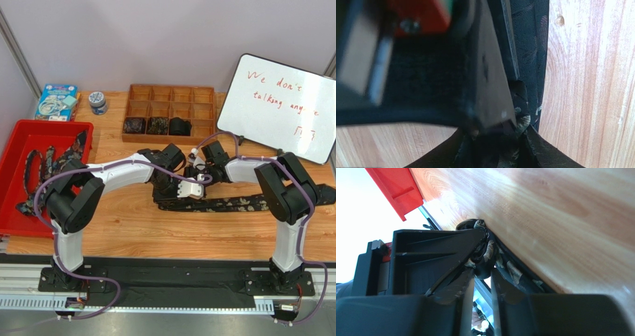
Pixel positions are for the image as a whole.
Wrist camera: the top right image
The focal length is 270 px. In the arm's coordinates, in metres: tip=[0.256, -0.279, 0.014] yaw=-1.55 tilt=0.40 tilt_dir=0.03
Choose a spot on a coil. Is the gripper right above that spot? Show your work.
Coil: pixel (498, 155)
Going straight down, the gripper lands at: (496, 122)
Offset right in the picture ≈ 0.001 m
Offset up in the picture ≈ 0.005 m, ignoring height (the point only appears below the landing spot because of the viewpoint)
Picture right, in the arm's axes = (cos(yaw), sin(yaw)) = (cos(-1.55), sin(-1.55)) = (0.021, -1.000)
Picture up, in the arm's axes = (-sin(yaw), cos(yaw)) = (1.000, 0.021)
Move = offset right × picture right + offset up × picture up = 0.001 × (0.021, -1.000) + 0.005 × (1.000, 0.021) = (0.005, -0.001) m
Goal = tip + move = (0.256, -0.279) + (0.005, -0.001) = (0.261, -0.280) m
Length of the move = √(0.005² + (-0.001)²) = 0.005 m
Lined up (within 0.02 m)? 0.005 < 0.02, so yes
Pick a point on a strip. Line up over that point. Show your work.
Strip: pixel (529, 24)
Going straight down, the gripper lands at: (496, 122)
Offset right in the picture ≈ 0.014 m
Offset up in the picture ≈ 0.056 m
Picture right, in the arm's axes = (cos(yaw), sin(yaw)) = (cos(-1.55), sin(-1.55)) = (0.021, -1.000)
Picture up, in the arm's axes = (-sin(yaw), cos(yaw)) = (1.000, 0.021)
Move = offset right × picture right + offset up × picture up = 0.014 × (0.021, -1.000) + 0.056 × (1.000, 0.021) = (0.056, -0.013) m
Goal = tip + move = (0.256, -0.279) + (0.056, -0.013) = (0.312, -0.292) m
Length of the move = √(0.056² + (-0.013)²) = 0.057 m
Lined up to begin with (within 0.02 m)? 0.057 ≥ 0.02, so no
